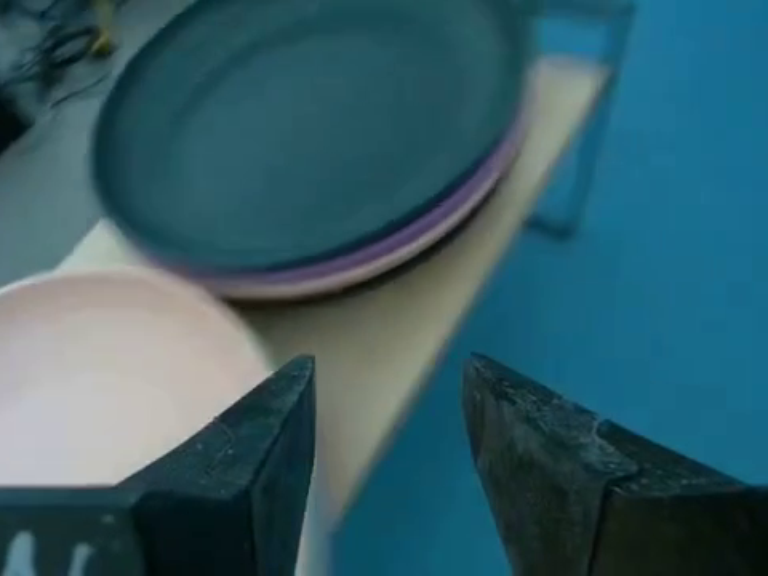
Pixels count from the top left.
need to line up on the black plate at (301, 114), how much each way
[m] Tell me briefly. Answer: You'd go 0.032 meters to the left and 0.052 meters up.
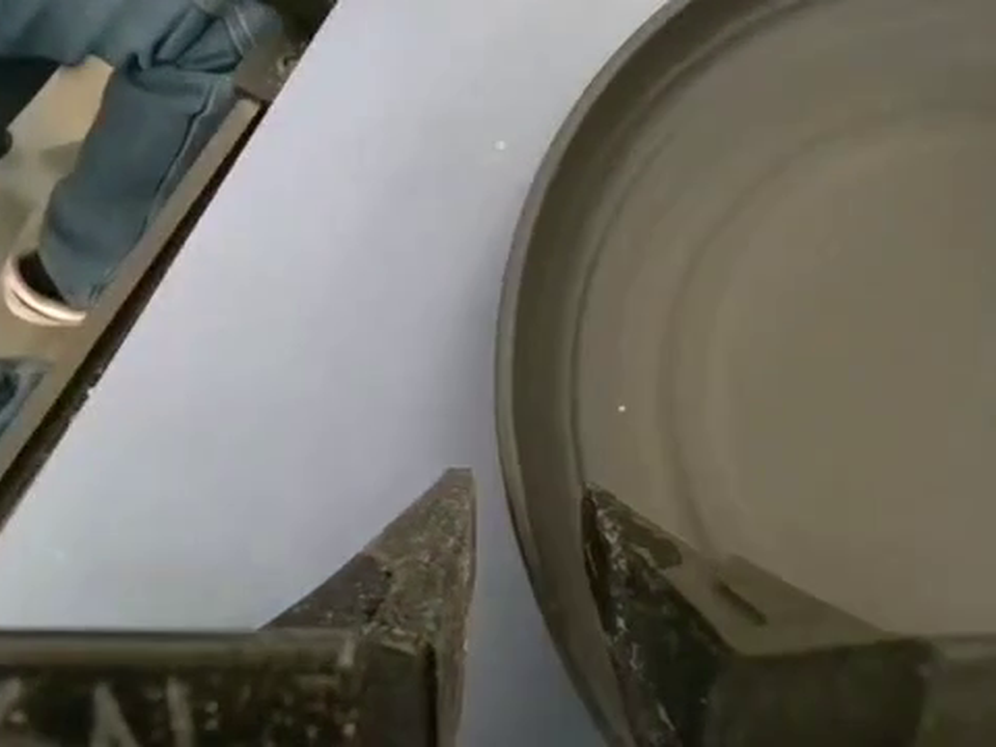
need to line up on the black plate at (808, 355), how much each way
[m] Tell me briefly. Answer: You'd go 0.056 meters to the right and 0.016 meters up.
